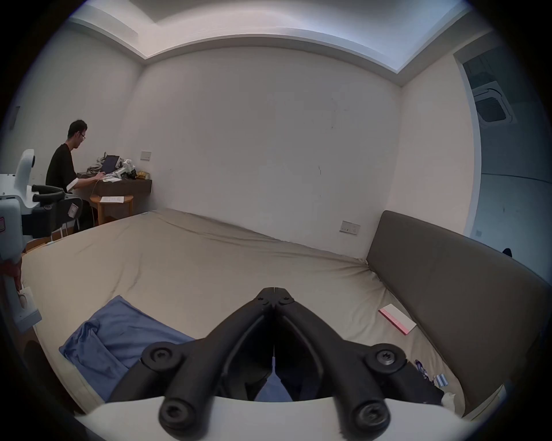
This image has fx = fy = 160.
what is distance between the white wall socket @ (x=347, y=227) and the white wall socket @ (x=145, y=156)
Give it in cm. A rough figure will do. 219 cm.
